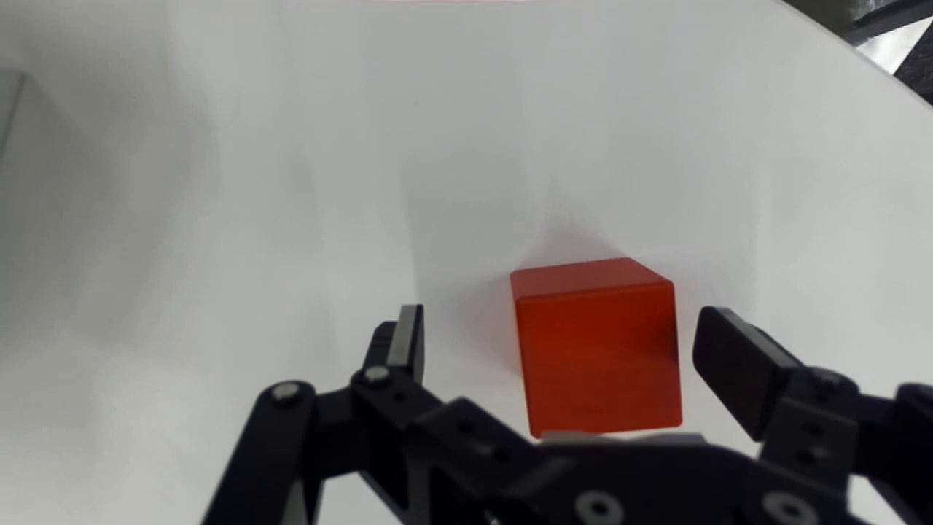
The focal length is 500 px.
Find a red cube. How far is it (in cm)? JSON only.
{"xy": [601, 361], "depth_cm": 16.0}
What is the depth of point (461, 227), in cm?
20.6
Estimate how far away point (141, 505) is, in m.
0.240
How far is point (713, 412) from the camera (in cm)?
21.3
